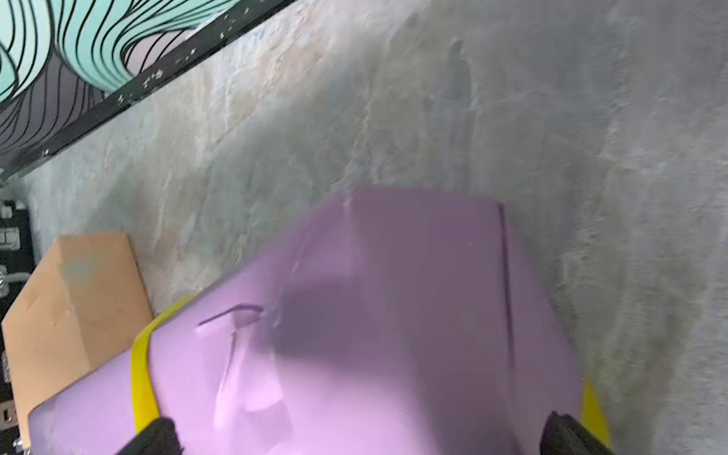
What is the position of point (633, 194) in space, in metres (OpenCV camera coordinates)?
(0.114, -0.014, 0.176)

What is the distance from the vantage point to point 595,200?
183 millimetres

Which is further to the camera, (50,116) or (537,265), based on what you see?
(50,116)

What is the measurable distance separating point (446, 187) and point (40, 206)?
542mm

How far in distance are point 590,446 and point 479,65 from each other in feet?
0.561

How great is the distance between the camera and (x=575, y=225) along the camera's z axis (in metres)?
0.187

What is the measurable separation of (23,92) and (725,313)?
24.20 inches

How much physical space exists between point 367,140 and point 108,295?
11.01 inches

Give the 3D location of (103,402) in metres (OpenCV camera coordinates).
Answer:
(-0.103, 0.064, 0.159)

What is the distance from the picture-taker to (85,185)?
1.436 feet

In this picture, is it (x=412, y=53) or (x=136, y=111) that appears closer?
(x=412, y=53)

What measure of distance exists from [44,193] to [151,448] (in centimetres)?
55.6

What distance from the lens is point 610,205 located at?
0.592 feet

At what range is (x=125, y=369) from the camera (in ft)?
0.493

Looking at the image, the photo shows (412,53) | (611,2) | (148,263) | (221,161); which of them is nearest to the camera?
(611,2)

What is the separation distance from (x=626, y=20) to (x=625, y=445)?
170 millimetres

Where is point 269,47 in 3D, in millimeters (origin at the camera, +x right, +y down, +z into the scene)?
(-69, -122, 286)

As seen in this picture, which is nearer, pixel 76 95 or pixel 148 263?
pixel 148 263

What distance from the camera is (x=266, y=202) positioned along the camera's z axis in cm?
28.8

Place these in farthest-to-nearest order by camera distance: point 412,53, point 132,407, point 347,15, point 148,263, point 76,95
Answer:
point 76,95 → point 148,263 → point 347,15 → point 412,53 → point 132,407

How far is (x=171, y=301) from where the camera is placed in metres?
0.349

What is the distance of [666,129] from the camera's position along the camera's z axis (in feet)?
0.556

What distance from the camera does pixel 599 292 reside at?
18.4 centimetres
